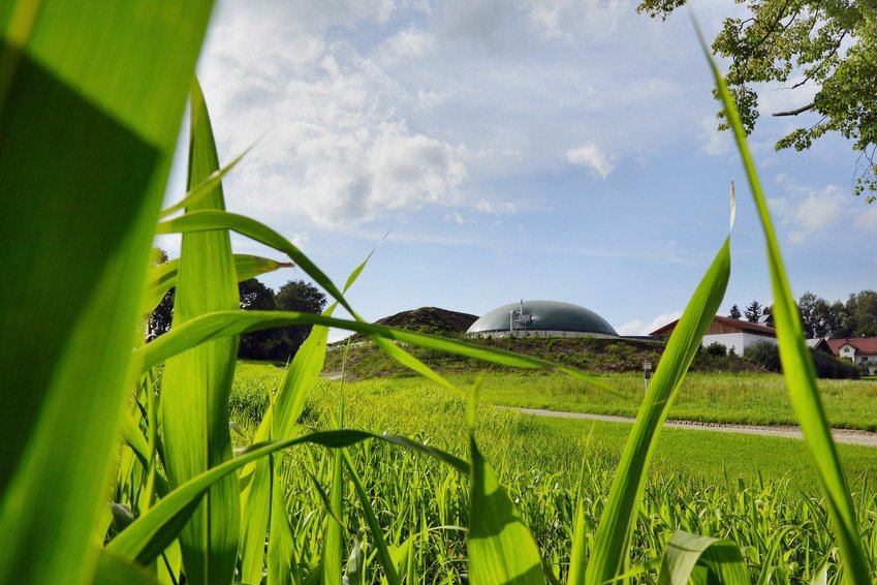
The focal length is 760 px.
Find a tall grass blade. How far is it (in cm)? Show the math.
Location: (192, 490)
Edge pixels: (106, 547), (427, 445)
Size in the image = √((427 − 106)² + (547 − 445)²) = 337 px
Actual size ≈ 30.0 cm
Depth = focal length × actual size ÷ size in the image = 760 × 30.0 ÷ 337 = 67.7 cm
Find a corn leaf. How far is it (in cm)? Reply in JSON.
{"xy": [653, 423], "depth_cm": 69.5}
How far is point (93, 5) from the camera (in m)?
0.658
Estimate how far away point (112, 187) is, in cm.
65.9
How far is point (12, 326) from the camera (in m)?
0.659
